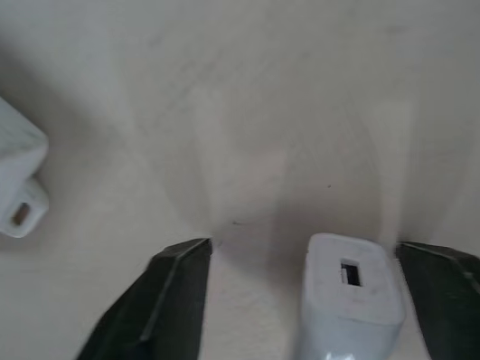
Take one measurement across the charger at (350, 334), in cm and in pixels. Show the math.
Real size ≈ 2.2 cm
Edges: (299, 326), (394, 341)
Apparent size = √((394 − 299)² + (341 − 326)²) = 96 px
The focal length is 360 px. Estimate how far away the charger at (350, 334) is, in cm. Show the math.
Depth = focal length × real size ÷ apparent size = 360 × 2.2 ÷ 96 = 8.3 cm
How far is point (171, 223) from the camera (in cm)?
10.9
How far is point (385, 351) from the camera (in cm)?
8.2
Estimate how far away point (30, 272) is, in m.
0.123
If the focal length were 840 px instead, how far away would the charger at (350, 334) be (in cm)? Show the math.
Depth = focal length × real size ÷ apparent size = 840 × 2.2 ÷ 96 = 19.3 cm
